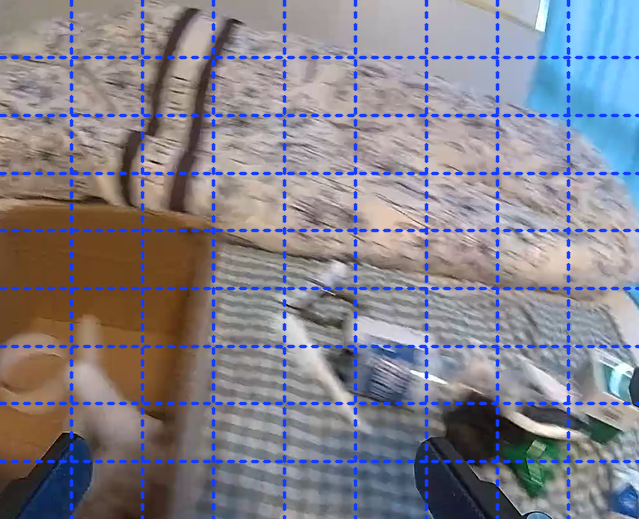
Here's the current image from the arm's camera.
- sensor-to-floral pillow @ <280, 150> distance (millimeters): 692
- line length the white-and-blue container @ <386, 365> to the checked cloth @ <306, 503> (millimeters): 146
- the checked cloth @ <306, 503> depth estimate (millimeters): 273
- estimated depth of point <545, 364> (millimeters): 475
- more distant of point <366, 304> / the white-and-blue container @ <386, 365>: point <366, 304>
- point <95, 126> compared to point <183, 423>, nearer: point <183, 423>
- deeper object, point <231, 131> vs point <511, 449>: point <231, 131>
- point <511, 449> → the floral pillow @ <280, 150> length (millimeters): 583
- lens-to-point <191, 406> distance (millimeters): 189
